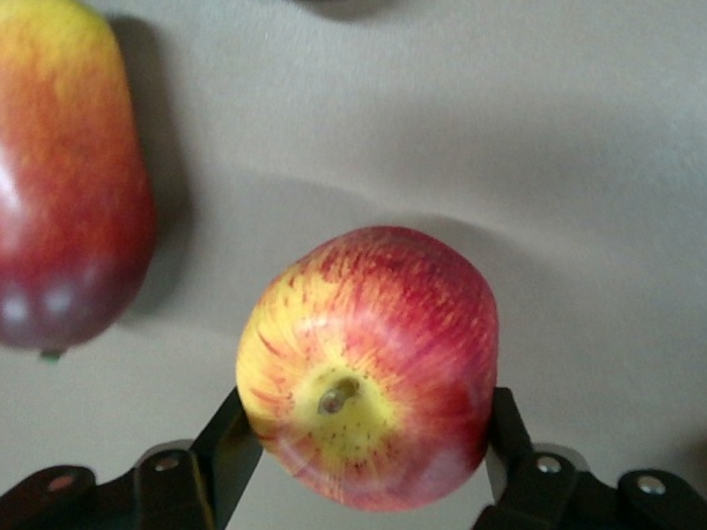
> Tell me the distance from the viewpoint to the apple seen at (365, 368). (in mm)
123 millimetres
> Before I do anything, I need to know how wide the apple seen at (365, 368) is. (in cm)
7 centimetres
